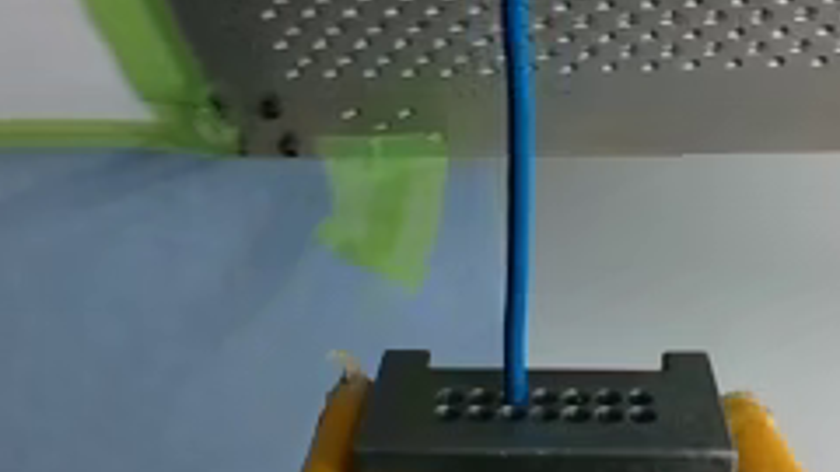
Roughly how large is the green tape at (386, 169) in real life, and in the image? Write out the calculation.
Actual span ≈ 7.6 cm
Opposite edges: (383, 138), (383, 274)
Span in the image = 274 − 138 = 136 px
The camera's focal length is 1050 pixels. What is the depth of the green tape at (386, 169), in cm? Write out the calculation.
Distance = focal length × actual span / span in the image = 1050 × 7.6 / 136 = 58.7 cm
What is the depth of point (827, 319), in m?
0.839
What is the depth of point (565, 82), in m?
0.531
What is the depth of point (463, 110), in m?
0.553
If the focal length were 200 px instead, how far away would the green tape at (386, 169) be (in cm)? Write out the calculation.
Distance = focal length × actual span / span in the image = 200 × 7.6 / 136 = 11.2 cm
